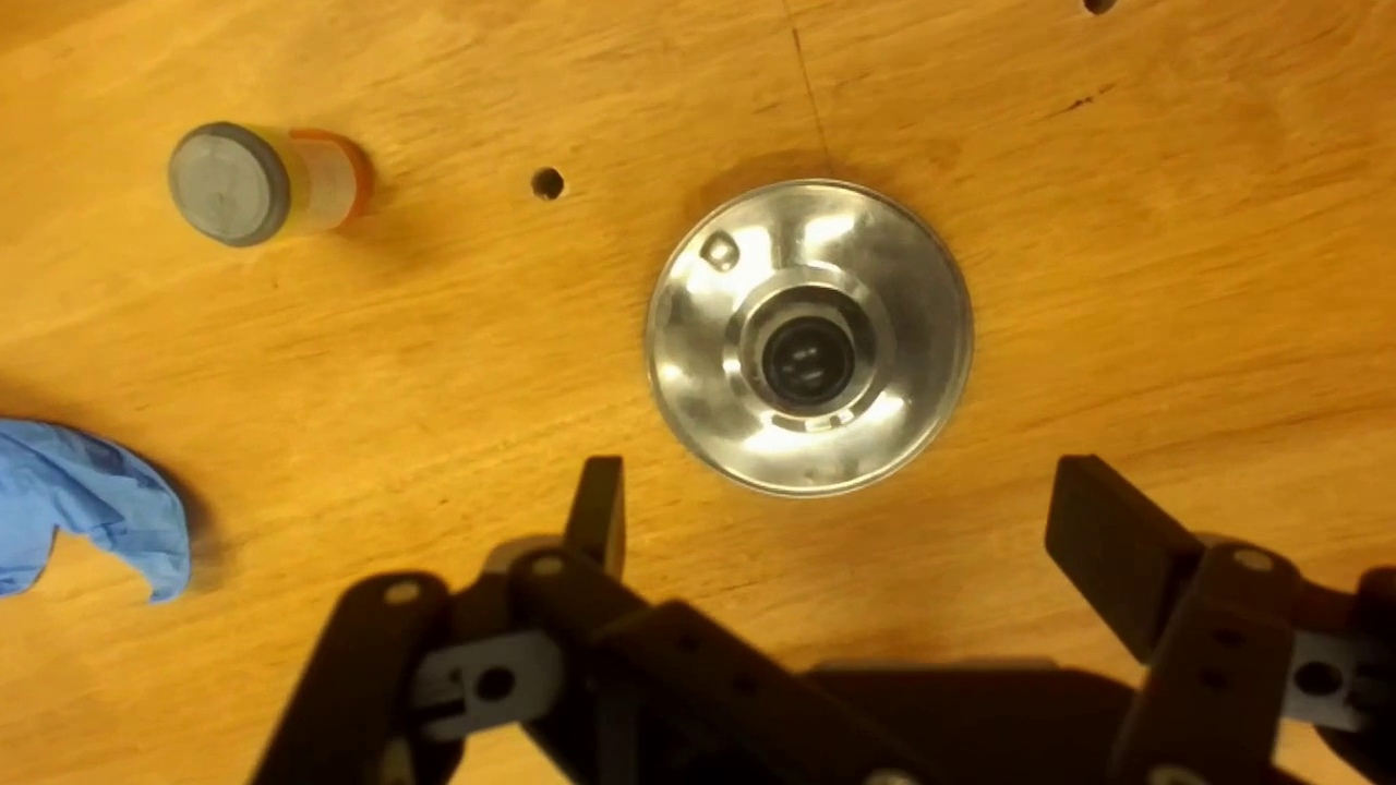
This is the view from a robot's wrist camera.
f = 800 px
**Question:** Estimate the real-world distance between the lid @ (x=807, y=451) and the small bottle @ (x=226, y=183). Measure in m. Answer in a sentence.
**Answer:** As the crow flies, the lid @ (x=807, y=451) to the small bottle @ (x=226, y=183) is 0.166 m.

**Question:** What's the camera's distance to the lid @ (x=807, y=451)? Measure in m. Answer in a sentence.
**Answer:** From the viewpoint of this photo, the lid @ (x=807, y=451) is 0.238 m away.

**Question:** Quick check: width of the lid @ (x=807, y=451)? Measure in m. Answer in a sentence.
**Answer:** The span of the lid @ (x=807, y=451) from edge to edge is 0.095 m.

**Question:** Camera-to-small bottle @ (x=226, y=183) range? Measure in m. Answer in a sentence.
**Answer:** The camera's distance to the small bottle @ (x=226, y=183) comes out to 0.188 m.

